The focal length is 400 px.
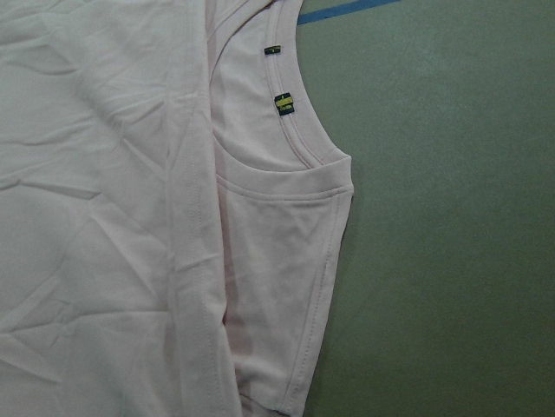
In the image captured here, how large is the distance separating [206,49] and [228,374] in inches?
9.41

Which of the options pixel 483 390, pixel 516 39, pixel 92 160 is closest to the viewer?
pixel 483 390

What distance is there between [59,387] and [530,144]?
1.043ft

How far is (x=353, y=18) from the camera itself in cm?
30.1

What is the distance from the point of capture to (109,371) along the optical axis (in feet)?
0.79

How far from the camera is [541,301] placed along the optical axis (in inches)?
8.10

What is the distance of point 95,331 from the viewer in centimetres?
25.1

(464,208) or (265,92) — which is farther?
(265,92)

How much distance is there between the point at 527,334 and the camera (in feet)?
0.66

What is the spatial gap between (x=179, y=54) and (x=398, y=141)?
0.19 meters

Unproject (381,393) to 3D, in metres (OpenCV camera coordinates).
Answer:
(0.053, 0.096, 0.207)

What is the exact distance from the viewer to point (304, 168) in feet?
0.86

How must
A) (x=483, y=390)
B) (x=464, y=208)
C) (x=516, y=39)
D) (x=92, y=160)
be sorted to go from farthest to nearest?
(x=92, y=160)
(x=516, y=39)
(x=464, y=208)
(x=483, y=390)

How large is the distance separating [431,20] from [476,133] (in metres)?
0.10

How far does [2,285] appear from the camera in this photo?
27.9cm

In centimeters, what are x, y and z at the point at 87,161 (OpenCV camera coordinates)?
(-14.5, -3.5, 30.4)

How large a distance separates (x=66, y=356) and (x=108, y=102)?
19.0 centimetres

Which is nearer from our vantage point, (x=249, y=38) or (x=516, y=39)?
(x=516, y=39)

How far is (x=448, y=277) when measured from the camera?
220 millimetres

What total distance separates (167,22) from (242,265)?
8.88 inches

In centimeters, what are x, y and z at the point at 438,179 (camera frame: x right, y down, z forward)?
(9.6, -1.7, 24.2)

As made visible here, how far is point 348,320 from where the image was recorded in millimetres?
224

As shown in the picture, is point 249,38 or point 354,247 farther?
point 249,38
